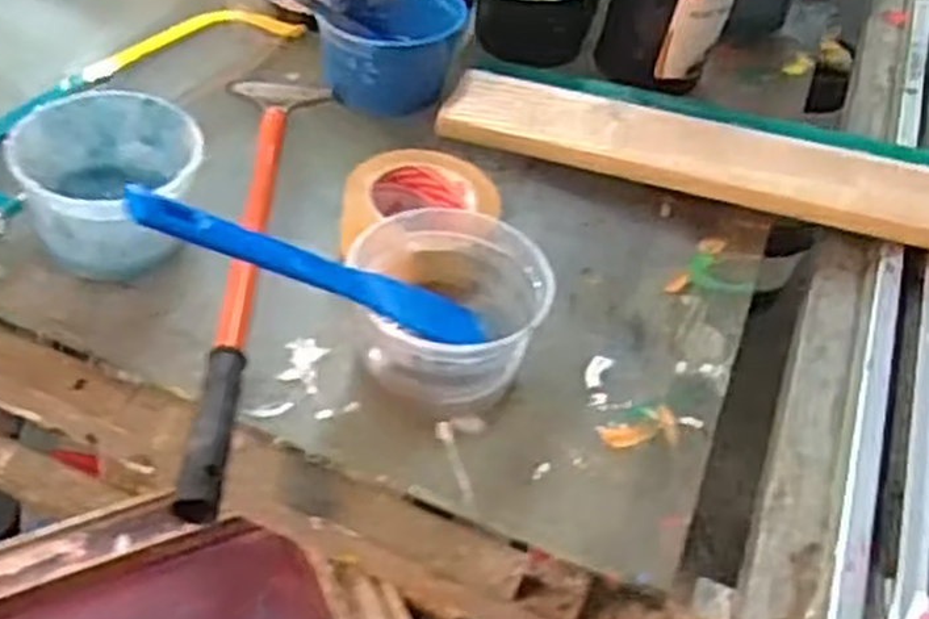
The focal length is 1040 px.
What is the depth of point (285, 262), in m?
0.61
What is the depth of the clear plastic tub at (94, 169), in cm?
75.1
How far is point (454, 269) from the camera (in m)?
0.65
